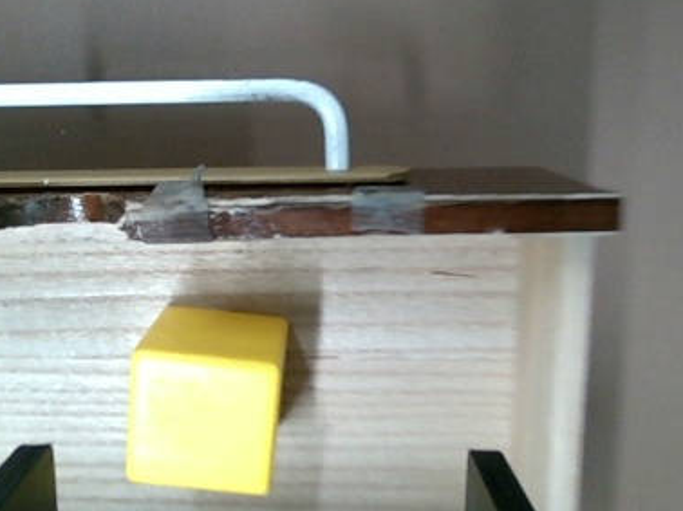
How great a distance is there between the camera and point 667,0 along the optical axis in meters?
0.352

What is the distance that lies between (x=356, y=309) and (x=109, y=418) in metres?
0.112

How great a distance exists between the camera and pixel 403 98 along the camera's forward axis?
0.366 metres

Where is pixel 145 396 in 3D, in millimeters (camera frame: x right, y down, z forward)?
(-65, 47, 234)

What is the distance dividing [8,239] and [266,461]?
132 mm

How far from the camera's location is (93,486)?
29.7 centimetres

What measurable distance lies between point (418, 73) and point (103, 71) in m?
0.166

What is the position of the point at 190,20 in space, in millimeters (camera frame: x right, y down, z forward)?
(-78, -122, 353)

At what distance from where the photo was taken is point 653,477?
433 mm

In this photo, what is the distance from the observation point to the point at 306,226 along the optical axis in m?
0.200

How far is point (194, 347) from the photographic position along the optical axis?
0.783 feet

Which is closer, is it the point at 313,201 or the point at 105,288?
the point at 313,201

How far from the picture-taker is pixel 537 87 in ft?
1.196

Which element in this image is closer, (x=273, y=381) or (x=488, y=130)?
(x=273, y=381)

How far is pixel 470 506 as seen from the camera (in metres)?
0.148

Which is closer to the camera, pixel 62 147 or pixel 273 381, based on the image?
pixel 273 381

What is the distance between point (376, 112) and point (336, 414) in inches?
6.37

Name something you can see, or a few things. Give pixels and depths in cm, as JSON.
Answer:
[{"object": "handle", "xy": [102, 94], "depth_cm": 22.4}, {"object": "block", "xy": [205, 399], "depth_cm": 23.4}]
